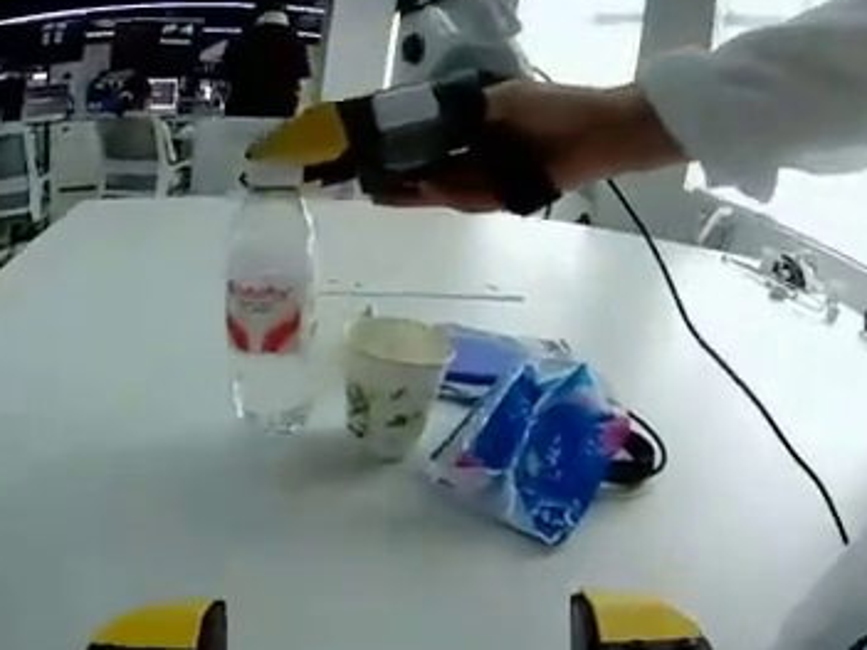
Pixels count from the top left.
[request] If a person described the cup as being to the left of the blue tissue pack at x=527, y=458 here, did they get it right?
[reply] yes
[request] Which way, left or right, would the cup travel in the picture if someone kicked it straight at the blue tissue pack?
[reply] right
